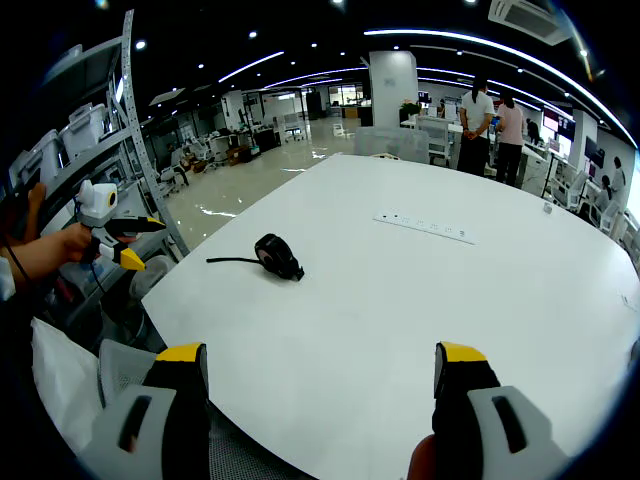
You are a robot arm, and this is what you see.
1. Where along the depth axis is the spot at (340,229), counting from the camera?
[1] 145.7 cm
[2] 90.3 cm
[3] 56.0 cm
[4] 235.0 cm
[3] 56.0 cm
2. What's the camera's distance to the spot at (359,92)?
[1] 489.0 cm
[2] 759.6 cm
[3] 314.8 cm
[1] 489.0 cm
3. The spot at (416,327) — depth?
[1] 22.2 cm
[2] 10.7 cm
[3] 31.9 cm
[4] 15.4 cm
[3] 31.9 cm
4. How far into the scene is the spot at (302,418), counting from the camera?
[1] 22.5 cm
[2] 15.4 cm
[1] 22.5 cm
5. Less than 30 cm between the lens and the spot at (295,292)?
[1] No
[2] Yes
[1] No
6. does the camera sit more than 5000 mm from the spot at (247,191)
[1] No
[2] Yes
[1] No
